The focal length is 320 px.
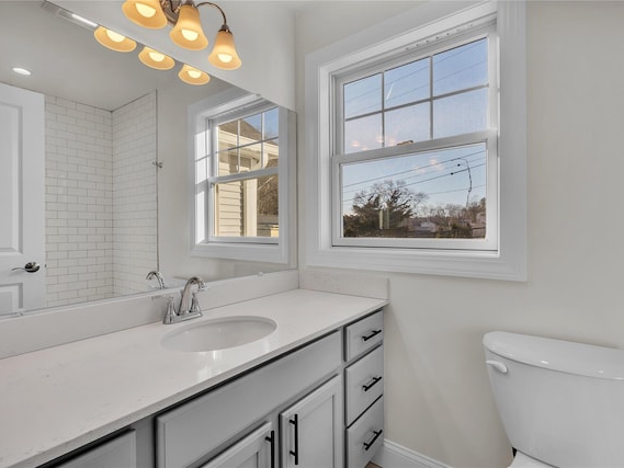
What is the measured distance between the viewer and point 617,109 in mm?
1071

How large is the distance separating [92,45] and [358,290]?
4.90ft

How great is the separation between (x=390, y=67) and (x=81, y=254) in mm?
1662

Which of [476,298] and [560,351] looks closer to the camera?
[560,351]

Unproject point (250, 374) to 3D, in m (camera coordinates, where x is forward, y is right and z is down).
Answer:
(0.90, -0.17, 0.40)

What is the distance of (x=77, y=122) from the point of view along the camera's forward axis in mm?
1020

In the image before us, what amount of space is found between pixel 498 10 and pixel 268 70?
3.66 ft

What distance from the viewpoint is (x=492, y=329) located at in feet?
4.29

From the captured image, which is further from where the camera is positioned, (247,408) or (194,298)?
(194,298)

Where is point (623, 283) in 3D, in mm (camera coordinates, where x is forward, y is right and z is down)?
(1071, 1062, 168)

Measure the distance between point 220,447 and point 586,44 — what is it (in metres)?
1.76

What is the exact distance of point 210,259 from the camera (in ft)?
4.87

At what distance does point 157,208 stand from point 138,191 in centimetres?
10

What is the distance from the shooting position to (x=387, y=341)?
1601 millimetres

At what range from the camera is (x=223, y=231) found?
5.22 feet

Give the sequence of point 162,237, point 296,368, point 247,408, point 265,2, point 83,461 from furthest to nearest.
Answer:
point 265,2 → point 162,237 → point 296,368 → point 247,408 → point 83,461

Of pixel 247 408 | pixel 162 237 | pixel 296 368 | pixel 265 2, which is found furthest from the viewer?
pixel 265 2

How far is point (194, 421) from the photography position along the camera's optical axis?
2.48ft

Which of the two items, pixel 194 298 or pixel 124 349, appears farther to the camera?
pixel 194 298

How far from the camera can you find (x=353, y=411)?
1367mm

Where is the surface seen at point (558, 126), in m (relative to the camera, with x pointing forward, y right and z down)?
(1.17, 0.92, -0.40)

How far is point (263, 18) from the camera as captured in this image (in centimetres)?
174

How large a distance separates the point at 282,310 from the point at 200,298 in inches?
14.4
